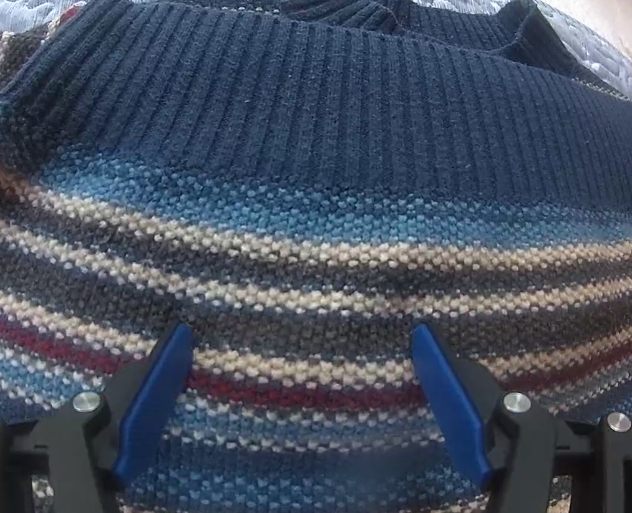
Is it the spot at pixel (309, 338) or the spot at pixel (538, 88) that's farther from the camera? spot at pixel (538, 88)
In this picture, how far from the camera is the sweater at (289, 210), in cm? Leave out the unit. 13.0
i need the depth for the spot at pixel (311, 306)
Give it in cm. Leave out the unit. 12.3
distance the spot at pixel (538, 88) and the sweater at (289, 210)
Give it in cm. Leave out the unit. 14.2
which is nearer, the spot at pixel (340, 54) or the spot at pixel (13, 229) spot at pixel (13, 229)
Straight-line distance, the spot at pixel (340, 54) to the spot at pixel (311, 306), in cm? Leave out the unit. 10.3
